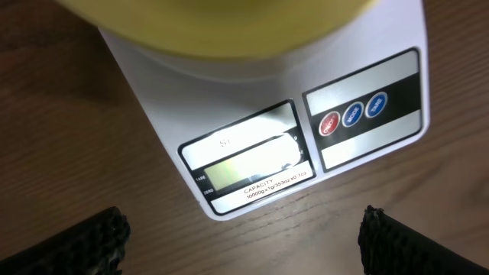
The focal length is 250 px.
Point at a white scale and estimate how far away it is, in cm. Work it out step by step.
Location: (263, 136)
Opposite edges: (153, 126), (428, 96)
Span in the image = √((428 - 153)² + (126 - 96)²) = 277 px
Physical span ≈ 15.8 cm
Distance from the camera = focal length × physical span / span in the image = 250 × 15.8 / 277 = 14.3 cm
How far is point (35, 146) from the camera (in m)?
0.148
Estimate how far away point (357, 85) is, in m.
0.136
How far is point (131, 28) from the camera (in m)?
0.066
